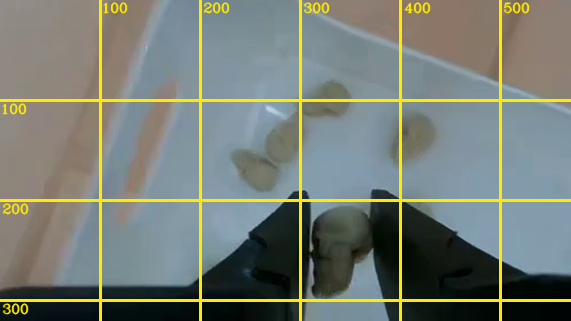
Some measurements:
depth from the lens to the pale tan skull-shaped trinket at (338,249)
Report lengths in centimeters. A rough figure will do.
Roughly 9 cm.
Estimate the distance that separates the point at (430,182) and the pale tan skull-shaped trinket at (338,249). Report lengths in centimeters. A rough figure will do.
It's about 11 cm.
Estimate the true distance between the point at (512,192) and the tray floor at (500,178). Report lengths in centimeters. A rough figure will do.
Looks like 1 cm.
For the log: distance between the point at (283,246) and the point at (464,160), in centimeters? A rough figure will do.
Approximately 14 cm.
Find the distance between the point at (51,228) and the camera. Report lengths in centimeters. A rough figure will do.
About 20 cm.
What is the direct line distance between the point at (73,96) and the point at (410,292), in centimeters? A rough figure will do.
About 20 cm.
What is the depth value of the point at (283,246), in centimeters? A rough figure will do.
Estimated at 7 cm.
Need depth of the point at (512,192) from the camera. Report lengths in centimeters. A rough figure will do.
Close to 18 cm.
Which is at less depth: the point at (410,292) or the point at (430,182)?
The point at (410,292).
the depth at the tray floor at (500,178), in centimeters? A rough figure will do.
The camera is 18 cm from the tray floor at (500,178).
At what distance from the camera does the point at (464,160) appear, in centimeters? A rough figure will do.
About 18 cm from the camera.
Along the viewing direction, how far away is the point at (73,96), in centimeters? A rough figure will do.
Depth: 20 cm.
